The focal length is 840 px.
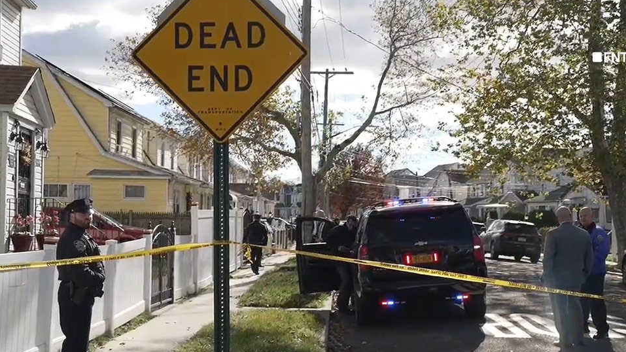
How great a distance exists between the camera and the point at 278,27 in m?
4.84

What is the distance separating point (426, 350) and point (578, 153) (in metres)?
22.3

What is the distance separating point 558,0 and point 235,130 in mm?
21435

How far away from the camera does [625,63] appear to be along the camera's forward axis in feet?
77.3

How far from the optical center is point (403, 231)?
40.0 ft

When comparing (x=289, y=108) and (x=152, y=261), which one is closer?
(x=152, y=261)

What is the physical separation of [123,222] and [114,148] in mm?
4434

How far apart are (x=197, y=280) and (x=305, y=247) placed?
13.9ft

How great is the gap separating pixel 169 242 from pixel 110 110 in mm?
18138

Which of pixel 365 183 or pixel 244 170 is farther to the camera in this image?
pixel 365 183

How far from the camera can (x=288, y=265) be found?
81.8 ft

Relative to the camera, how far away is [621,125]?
24500 mm

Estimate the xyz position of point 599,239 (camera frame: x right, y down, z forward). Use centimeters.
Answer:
(385, 85, 1126)

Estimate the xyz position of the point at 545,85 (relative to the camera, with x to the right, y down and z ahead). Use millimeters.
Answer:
(6942, -2699, 25041)

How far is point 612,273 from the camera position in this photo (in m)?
25.7

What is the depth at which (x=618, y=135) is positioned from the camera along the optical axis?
24776mm

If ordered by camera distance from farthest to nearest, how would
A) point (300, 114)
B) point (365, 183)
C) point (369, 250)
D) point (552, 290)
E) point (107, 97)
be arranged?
point (365, 183) → point (107, 97) → point (300, 114) → point (369, 250) → point (552, 290)

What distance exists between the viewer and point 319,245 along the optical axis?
13.7 metres

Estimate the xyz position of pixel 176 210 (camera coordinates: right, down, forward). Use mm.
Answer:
(-5696, 1431, 34785)

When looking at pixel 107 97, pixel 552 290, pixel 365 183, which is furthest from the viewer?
pixel 365 183

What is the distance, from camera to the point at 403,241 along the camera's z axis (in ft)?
39.7

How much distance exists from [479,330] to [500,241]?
19957mm
